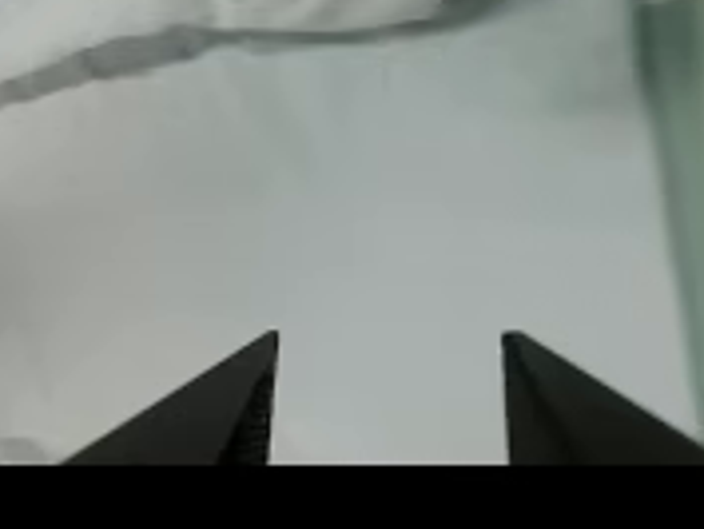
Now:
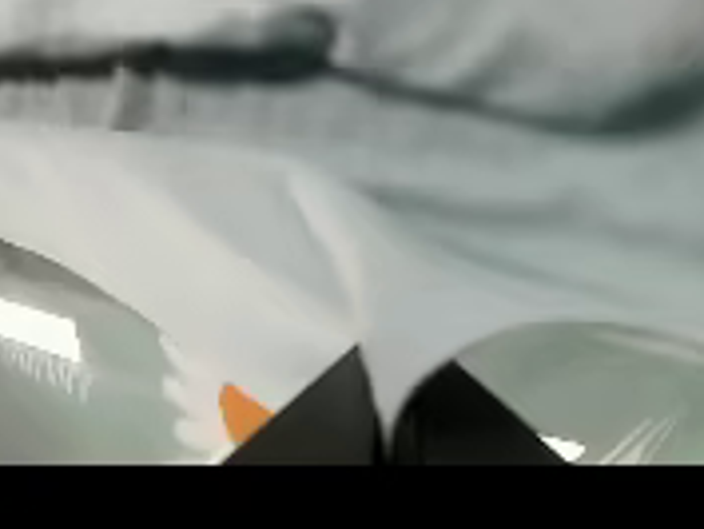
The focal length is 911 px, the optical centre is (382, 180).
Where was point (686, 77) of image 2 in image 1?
out of view
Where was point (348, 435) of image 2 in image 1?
on the gripper
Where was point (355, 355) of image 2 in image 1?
on the gripper
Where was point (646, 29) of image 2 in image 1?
out of view
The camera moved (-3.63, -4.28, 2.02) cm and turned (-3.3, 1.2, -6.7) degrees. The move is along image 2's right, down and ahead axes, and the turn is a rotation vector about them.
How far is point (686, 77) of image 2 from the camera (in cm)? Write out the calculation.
In image 1: out of view, so can't triangulate
Estimated depth ≈ 21.2 cm
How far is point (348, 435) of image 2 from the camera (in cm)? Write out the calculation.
In image 1: it moves with the camera, so can't triangulate
Estimated depth ≈ 14.1 cm
